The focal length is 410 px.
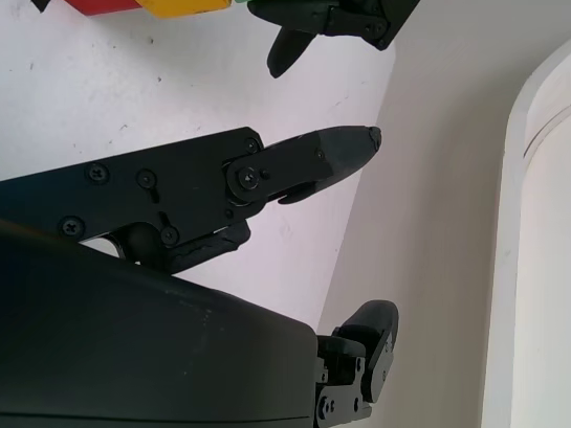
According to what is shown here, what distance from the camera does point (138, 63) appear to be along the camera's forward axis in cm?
27.7

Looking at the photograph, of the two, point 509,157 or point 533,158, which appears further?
point 533,158

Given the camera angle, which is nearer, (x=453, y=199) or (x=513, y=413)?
(x=513, y=413)

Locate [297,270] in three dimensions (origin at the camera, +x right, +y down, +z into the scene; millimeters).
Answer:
(16, 79, 576)

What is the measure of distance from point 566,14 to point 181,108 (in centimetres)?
135.8

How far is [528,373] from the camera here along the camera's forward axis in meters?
0.725

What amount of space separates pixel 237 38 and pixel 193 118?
0.100 meters

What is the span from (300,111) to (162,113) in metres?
0.257

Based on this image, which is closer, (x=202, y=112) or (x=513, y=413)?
(x=202, y=112)

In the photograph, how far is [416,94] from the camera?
1.233 m

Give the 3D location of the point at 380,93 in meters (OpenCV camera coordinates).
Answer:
(0.204, -0.258, 0.888)

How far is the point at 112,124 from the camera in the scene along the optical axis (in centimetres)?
26.3

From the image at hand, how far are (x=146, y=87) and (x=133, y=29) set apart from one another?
36 mm

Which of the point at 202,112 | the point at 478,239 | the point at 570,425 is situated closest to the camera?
the point at 202,112

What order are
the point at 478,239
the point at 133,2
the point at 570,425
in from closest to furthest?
the point at 133,2
the point at 570,425
the point at 478,239

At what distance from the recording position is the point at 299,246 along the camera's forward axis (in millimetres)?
576

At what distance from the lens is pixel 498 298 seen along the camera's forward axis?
2.053ft

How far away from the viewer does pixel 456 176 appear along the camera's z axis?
104.5cm

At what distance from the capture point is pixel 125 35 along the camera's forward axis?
26.3 centimetres

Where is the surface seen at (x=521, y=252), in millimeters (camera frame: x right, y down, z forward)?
(486, 80, 841)

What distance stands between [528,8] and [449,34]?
0.232 meters

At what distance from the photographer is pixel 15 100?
0.675 feet

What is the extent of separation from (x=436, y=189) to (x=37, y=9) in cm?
97.5
